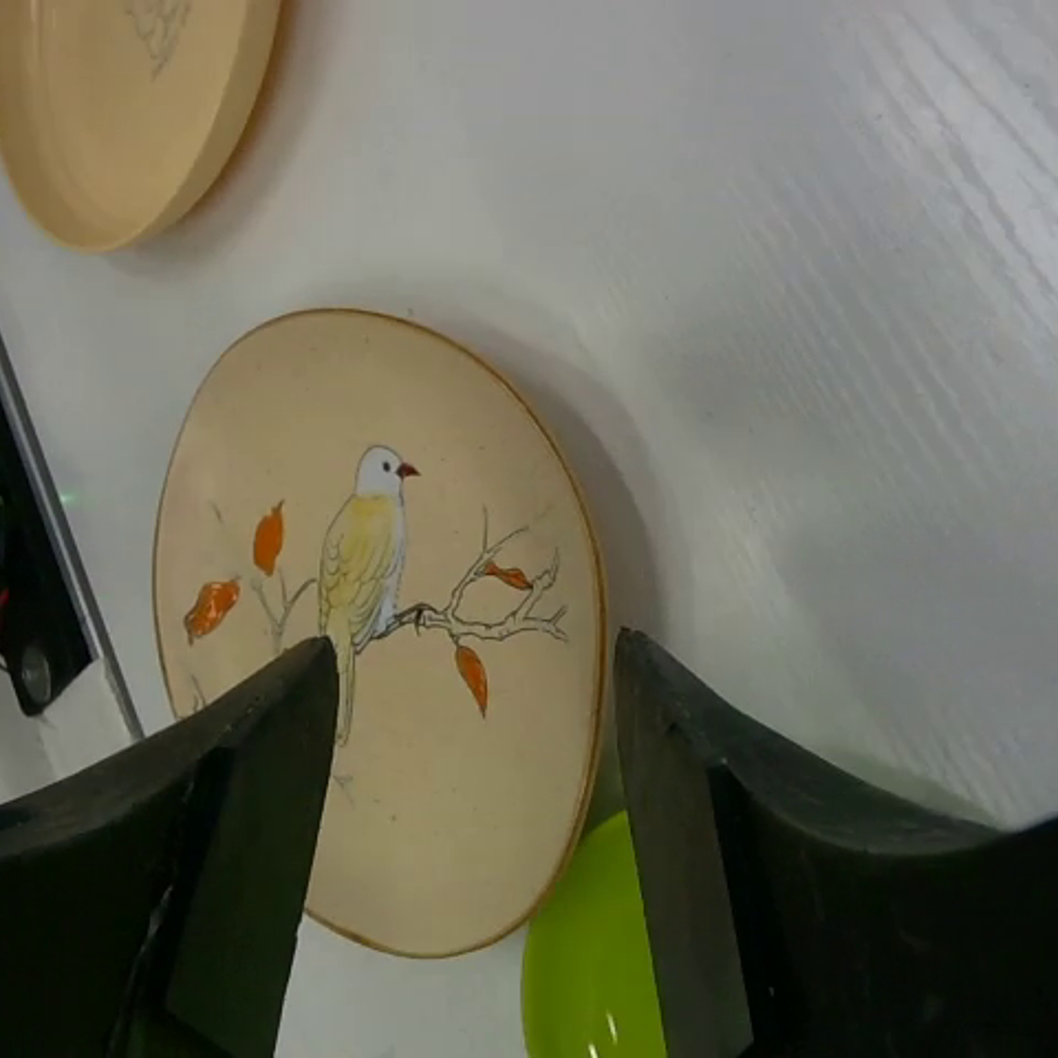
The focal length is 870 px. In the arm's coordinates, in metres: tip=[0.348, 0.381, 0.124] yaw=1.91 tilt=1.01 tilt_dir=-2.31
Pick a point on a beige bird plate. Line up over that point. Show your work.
Beige bird plate: at (366, 494)
Going straight down, the gripper lands at: (700, 600)
Error right in the image ≈ -0.112 m
Error up in the image ≈ 0.029 m
Image right, in the arm's axes = (cos(yaw), sin(yaw)) = (cos(1.91), sin(1.91)) = (-0.333, 0.943)
Image up, in the arm's axes = (-sin(yaw), cos(yaw)) = (-0.943, -0.333)
Move = error right · image right + error up · image up = -0.112 · (-0.333, 0.943) + 0.029 · (-0.943, -0.333) = (0.010, -0.115) m
Target = tip + move = (0.348, 0.381) + (0.010, -0.115) = (0.358, 0.266) m
Length of the move = √(0.010² + (-0.115)²) = 0.115 m
Lined up before the move (within 0.02 m)? 0.115 ≥ 0.02, so no
